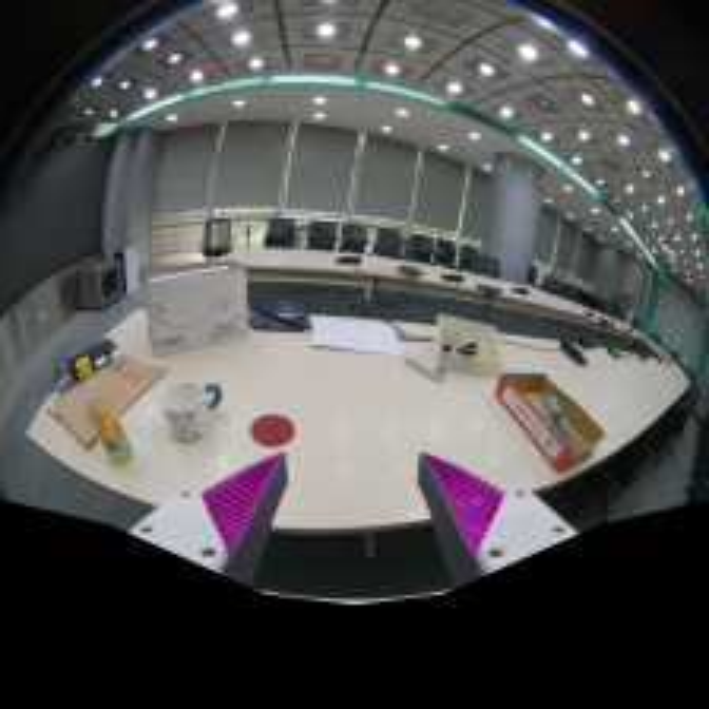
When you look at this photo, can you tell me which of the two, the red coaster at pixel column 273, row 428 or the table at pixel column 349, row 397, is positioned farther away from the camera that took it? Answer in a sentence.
The table is farther.
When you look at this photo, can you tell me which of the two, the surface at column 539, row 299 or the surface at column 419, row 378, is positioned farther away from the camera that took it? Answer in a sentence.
The surface at column 539, row 299 is farther.
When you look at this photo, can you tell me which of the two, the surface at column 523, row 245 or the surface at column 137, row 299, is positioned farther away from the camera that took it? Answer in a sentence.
The surface at column 523, row 245 is farther.
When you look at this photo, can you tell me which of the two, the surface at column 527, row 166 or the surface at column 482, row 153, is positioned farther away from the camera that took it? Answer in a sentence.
The surface at column 482, row 153 is farther.
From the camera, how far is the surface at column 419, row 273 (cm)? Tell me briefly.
Roughly 215 centimetres.
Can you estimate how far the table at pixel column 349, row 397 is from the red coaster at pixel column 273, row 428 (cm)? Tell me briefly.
Just about 20 centimetres.
